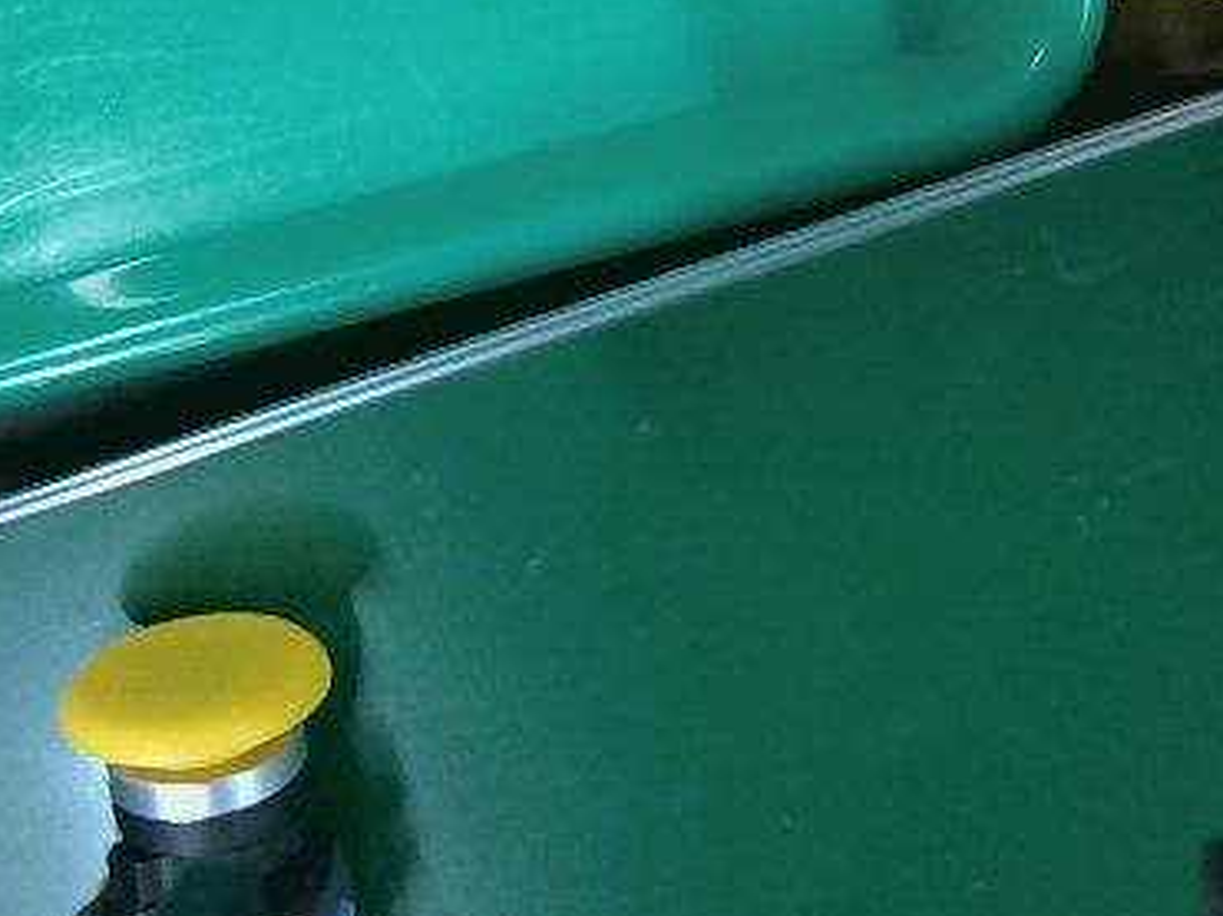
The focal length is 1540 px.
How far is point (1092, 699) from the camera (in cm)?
24.8
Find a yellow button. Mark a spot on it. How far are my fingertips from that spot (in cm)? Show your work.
Where the fingertips would meet: at (721, 884), depth ≈ 16.0 cm
Yellow button: at (199, 692), depth ≈ 22.5 cm
Ahead = object depth − fingertip depth = 22.5 − 16.0 = 6.5 cm
Right of the fingertips ≈ -7.2 cm
Down from the fingertips ≈ -0.5 cm
Straight-line distance = √(ahead² + right² + down²) = √(6.5² + (-7.2)² + (-0.5)²) = 9.7 cm
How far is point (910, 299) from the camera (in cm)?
23.8
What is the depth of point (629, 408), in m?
0.239
